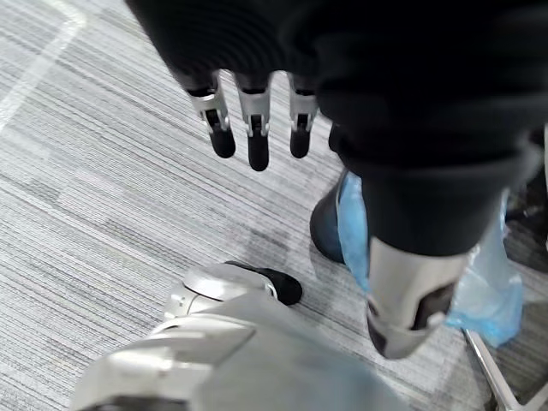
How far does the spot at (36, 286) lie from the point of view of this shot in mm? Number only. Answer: 485
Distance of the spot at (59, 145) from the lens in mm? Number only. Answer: 532
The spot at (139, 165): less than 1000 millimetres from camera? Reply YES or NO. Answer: YES
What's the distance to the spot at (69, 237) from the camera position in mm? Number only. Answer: 506
